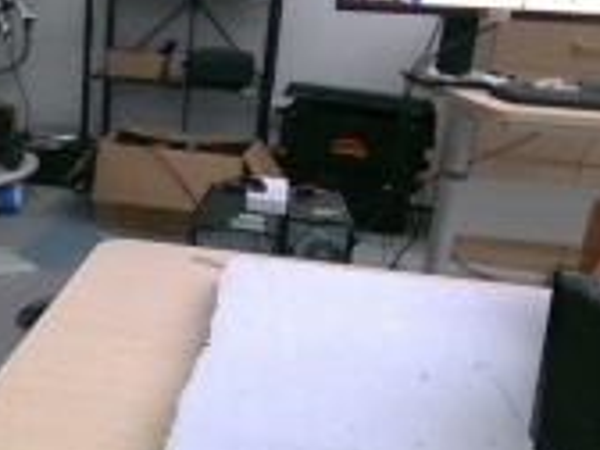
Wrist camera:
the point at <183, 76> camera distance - 318 cm
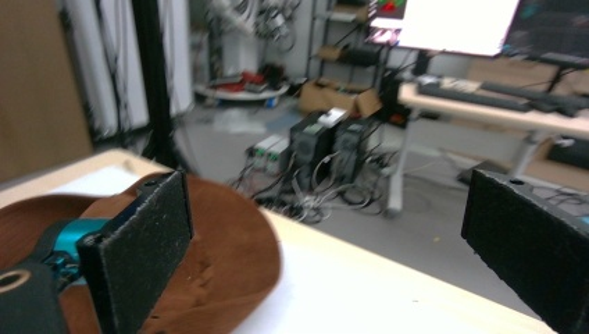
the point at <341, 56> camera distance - 301 cm
